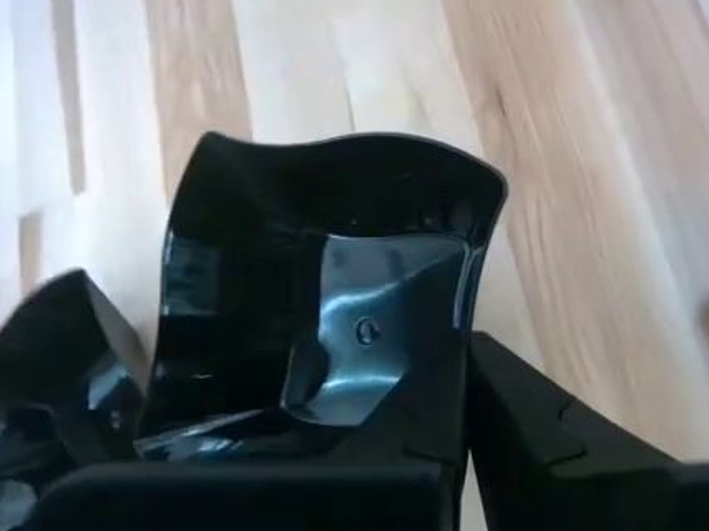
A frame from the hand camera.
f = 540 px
camera range to the square plate at (322, 258) ... 13.3 cm
3D distance between the point at (484, 350) and the square plate at (322, 258) ... 5.4 cm
front-most of the point at (533, 108), the point at (484, 350) ... the point at (484, 350)
